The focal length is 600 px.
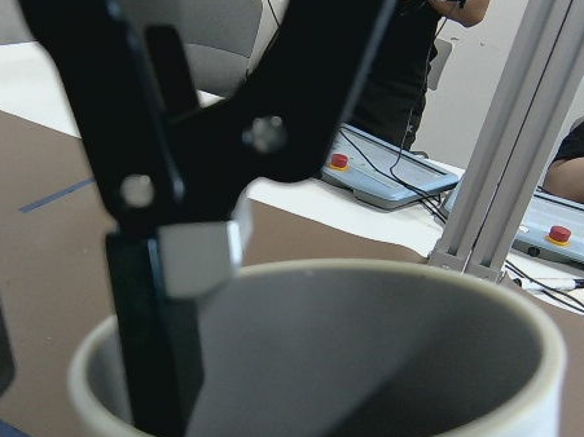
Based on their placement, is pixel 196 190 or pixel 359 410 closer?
pixel 196 190

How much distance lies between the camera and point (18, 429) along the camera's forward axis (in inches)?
13.19

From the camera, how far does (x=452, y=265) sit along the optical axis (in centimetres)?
59.6

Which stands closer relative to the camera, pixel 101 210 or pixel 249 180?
pixel 249 180

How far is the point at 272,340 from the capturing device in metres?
0.145

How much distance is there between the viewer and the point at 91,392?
0.106 m

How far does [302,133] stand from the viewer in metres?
0.095

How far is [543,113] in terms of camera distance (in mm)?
520

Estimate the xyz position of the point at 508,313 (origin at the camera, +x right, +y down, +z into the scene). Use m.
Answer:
(0.043, 0.019, 0.123)

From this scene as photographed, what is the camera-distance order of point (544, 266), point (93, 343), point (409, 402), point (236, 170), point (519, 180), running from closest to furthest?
point (236, 170)
point (93, 343)
point (409, 402)
point (519, 180)
point (544, 266)

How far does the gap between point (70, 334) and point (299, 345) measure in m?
0.321

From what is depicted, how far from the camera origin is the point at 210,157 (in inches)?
3.77

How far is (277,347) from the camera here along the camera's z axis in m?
0.145

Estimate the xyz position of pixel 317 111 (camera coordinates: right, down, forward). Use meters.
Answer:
(0.004, -0.017, 0.094)

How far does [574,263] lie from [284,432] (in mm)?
903

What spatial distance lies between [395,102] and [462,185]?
39.68 inches

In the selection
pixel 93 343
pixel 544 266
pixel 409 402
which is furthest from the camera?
pixel 544 266

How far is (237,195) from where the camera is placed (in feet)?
0.332

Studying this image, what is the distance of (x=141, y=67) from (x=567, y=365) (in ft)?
1.706

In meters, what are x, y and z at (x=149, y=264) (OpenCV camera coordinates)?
(-0.025, 0.008, 0.104)

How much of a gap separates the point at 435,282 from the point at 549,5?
1.427 ft

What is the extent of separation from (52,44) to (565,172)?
1559 millimetres
